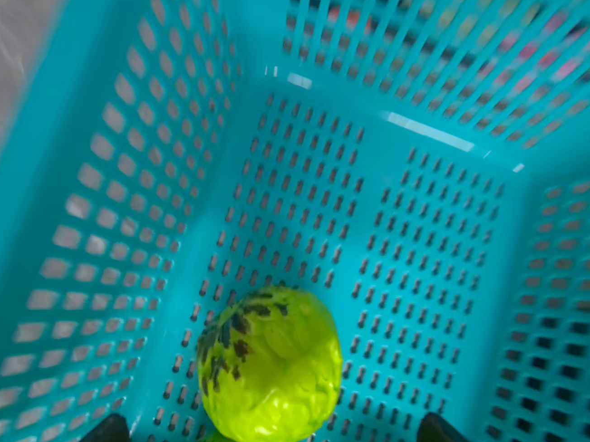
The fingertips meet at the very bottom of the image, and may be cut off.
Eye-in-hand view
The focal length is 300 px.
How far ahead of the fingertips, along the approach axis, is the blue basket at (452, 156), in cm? Looks like 13.9 centimeters.
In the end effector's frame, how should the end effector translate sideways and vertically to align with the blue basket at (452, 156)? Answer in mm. The gripper should go 112 millimeters to the right and 54 millimeters up.
